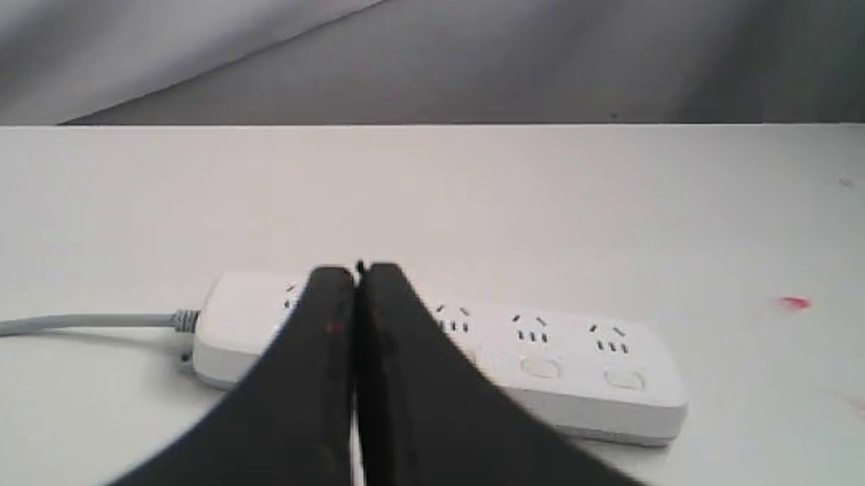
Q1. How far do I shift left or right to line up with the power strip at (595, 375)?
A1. right by 12.1 cm

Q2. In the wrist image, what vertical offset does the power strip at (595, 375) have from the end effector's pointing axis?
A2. down by 17.4 cm

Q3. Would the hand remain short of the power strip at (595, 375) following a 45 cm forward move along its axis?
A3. no

